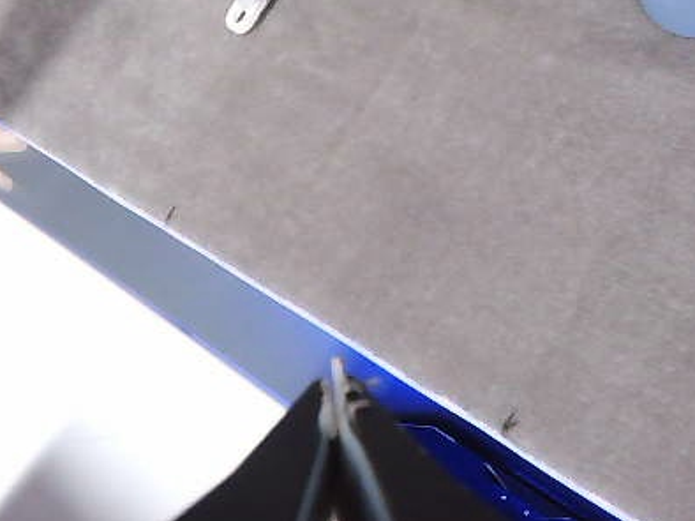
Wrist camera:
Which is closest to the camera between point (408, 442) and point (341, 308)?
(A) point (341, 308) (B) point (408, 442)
(B)

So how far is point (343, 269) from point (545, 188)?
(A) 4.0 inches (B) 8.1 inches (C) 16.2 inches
(A)

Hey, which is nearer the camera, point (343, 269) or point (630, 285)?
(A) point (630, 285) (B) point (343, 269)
(A)

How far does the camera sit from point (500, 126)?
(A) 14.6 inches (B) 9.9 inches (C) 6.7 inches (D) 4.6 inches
(A)

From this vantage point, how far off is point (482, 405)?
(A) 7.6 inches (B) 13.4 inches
(B)

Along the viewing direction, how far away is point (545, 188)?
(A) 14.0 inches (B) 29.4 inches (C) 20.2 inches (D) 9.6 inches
(A)

